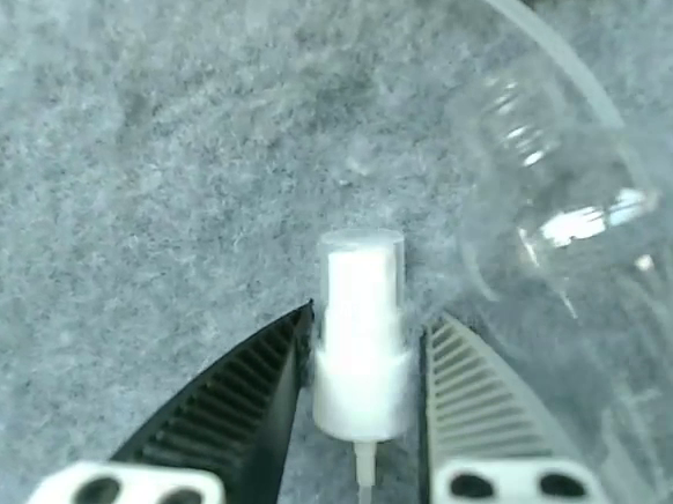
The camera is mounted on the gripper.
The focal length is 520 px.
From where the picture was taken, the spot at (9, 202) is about 0.12 metres away.
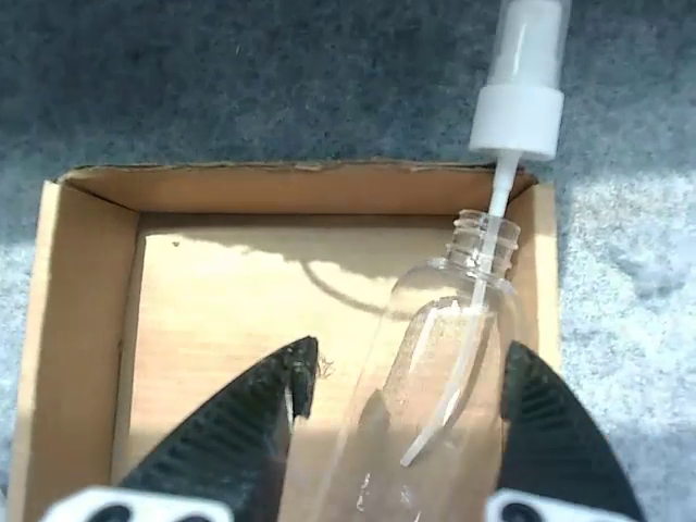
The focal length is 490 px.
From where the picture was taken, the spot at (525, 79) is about 0.13 metres away.
